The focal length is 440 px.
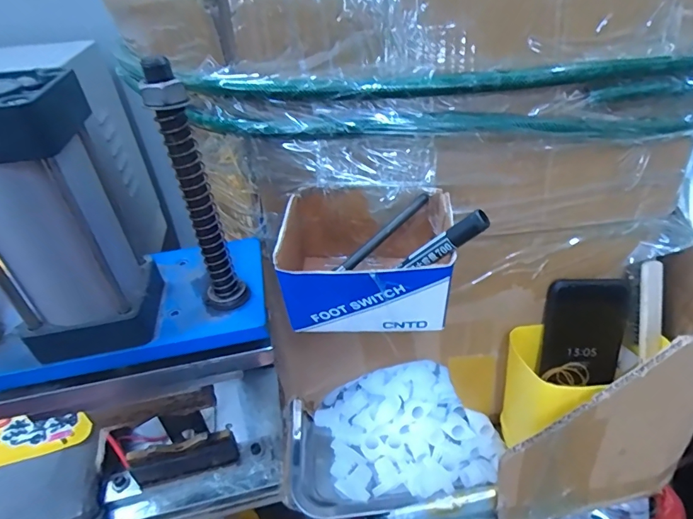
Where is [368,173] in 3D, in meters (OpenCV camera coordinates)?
(0.019, -0.069, 0.350)

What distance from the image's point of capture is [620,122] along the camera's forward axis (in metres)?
0.337

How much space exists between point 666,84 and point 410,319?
10.71 inches

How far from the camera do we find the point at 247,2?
0.311 metres

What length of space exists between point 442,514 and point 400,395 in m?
0.125

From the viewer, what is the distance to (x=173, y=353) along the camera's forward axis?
0.327 metres

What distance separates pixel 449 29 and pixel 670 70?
179mm

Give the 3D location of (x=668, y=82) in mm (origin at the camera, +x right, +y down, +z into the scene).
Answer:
(252, -138, 324)

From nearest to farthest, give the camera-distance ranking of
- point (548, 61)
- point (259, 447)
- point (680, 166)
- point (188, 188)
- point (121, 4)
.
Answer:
point (188, 188) → point (548, 61) → point (680, 166) → point (121, 4) → point (259, 447)

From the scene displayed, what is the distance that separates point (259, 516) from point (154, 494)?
0.679ft

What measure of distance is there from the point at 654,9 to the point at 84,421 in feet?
2.147

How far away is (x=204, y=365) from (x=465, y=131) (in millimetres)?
280

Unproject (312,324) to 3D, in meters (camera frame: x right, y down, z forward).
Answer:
(-0.026, 0.050, 0.335)

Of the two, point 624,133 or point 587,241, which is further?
point 587,241

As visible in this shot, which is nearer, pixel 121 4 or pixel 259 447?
pixel 121 4

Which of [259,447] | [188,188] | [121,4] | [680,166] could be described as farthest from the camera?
[259,447]

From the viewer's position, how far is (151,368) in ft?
1.151

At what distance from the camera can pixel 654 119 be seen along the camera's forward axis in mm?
338

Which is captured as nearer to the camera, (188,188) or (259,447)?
(188,188)

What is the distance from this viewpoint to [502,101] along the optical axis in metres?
0.335

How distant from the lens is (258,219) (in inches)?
15.69

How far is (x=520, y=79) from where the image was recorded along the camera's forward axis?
1.022 ft

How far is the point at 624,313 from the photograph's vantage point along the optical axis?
41.1 cm
